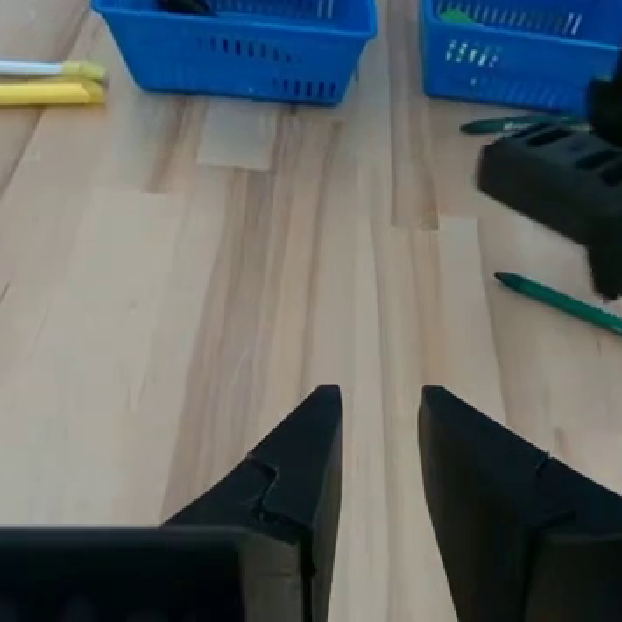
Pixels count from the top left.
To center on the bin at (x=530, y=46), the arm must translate right.
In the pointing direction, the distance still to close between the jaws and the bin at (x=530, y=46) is 27.1 centimetres.
